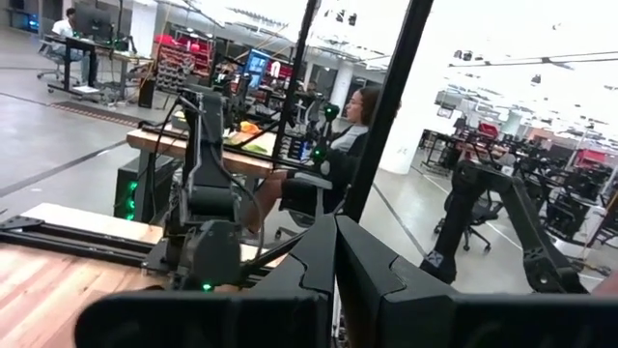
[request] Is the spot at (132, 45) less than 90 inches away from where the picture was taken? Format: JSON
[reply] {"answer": false}
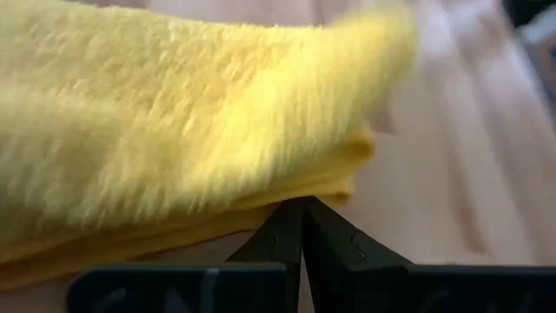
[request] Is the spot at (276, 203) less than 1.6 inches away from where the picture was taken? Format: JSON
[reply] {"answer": false}
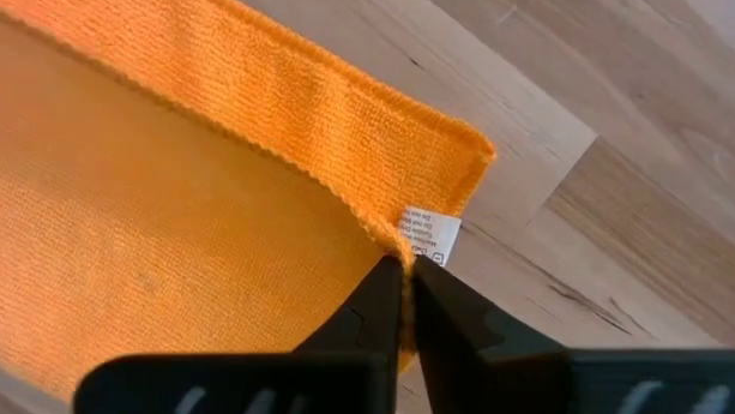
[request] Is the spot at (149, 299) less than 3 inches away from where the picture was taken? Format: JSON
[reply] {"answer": false}
